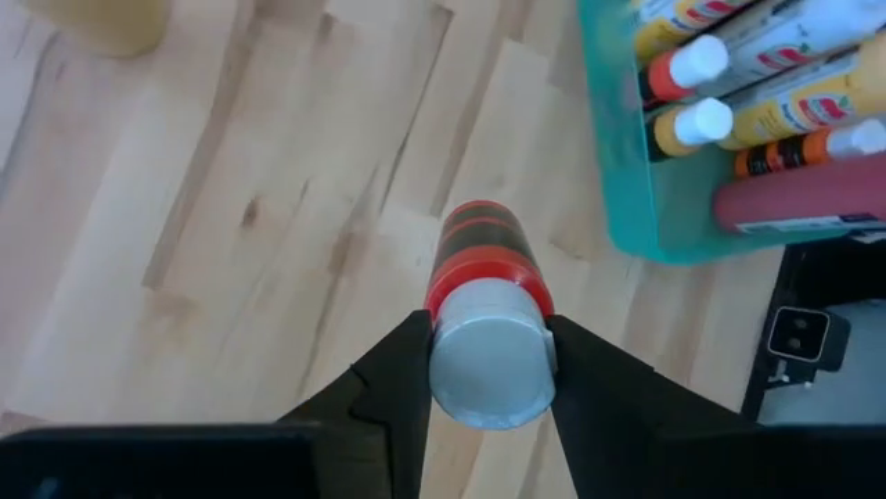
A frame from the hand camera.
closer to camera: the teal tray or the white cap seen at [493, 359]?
That would be the white cap.
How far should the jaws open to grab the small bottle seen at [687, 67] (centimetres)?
roughly 3.1 cm
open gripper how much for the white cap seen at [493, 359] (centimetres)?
Something like 2.5 cm.
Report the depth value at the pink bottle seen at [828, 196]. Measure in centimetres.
The pink bottle seen at [828, 196] sits about 30.0 cm away.
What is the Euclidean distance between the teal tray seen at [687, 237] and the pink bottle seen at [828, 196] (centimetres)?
It's about 10.6 cm.
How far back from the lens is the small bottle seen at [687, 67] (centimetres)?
Depth: 28.4 cm.
